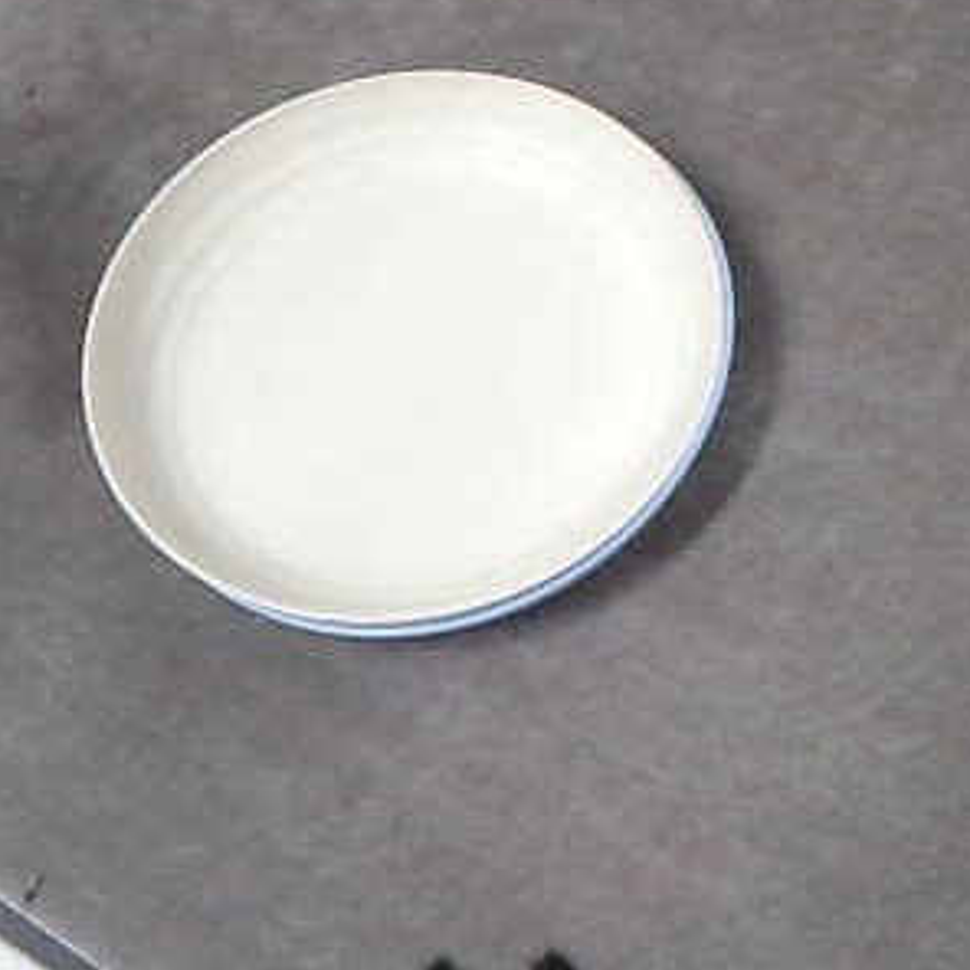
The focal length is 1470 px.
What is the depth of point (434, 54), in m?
0.545
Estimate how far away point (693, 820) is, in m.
0.412
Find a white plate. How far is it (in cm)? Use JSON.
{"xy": [411, 332], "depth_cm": 48.8}
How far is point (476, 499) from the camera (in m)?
0.457
